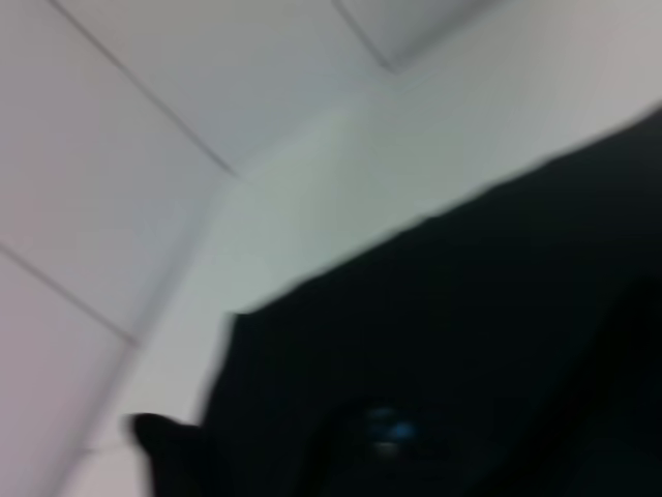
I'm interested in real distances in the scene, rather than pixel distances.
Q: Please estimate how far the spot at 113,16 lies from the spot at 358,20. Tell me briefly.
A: About 26.4 centimetres apart.
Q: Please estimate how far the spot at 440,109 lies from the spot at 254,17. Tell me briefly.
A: About 23.8 centimetres apart.
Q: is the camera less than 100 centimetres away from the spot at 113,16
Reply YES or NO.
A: YES.
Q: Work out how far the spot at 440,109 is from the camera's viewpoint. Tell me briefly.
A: Looks like 53.0 centimetres.
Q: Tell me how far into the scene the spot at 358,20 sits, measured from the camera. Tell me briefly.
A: It's 62.9 centimetres away.
